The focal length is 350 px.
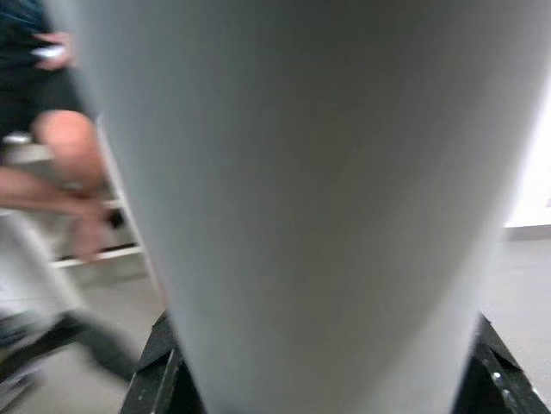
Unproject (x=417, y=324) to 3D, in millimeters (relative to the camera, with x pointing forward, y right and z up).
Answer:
(56, 23, -20)

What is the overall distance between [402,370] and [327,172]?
0.132ft

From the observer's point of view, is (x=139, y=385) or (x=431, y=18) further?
(x=139, y=385)

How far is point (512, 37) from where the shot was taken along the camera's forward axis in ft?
0.138

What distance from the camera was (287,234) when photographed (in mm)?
48

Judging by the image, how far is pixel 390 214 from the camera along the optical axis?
47 millimetres

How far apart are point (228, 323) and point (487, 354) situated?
0.048 metres

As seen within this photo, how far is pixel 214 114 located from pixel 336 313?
34mm

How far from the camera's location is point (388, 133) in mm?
43

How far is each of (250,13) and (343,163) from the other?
21 millimetres

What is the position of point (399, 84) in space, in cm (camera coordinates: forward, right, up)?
(4.1, 1.5, 1.4)

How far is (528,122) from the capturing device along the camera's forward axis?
4.8 cm

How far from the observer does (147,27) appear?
0.139 ft

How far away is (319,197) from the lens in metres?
0.046

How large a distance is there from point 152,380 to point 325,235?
4.3 cm

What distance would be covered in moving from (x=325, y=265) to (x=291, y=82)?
25mm

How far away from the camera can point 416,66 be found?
0.134 feet

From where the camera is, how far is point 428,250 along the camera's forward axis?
0.050m

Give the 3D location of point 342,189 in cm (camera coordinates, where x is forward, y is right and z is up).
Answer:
(4.5, 0.9, 0.2)

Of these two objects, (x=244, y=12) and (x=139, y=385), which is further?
(x=139, y=385)
